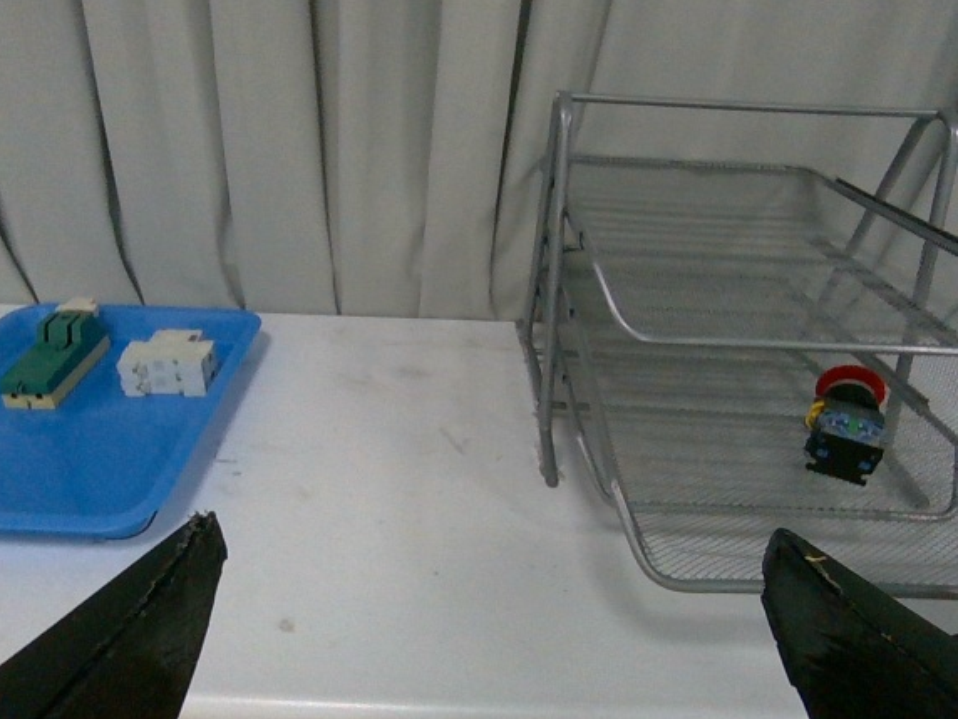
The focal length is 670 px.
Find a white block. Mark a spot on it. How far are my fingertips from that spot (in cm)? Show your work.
Where the fingertips would meet: pixel (480, 523), depth ≈ 10.2 cm
White block: pixel (168, 362), depth ≈ 60.5 cm
Forward = object depth - fingertip depth = 60.5 - 10.2 = 50.3 cm
Right of the fingertips ≈ -23.8 cm
Down from the fingertips ≈ -3.9 cm
Straight-line distance = √(forward² + right² + down²) = √(50.3² + (-23.8)² + (-3.9)²) = 55.8 cm
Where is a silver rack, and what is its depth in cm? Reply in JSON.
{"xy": [556, 289], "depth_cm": 51.2}
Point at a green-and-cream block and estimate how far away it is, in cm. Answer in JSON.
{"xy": [52, 352], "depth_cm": 62.6}
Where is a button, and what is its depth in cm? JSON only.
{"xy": [848, 424], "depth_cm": 38.9}
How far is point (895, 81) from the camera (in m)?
0.593
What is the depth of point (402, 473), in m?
0.522
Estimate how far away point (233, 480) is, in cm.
51.1
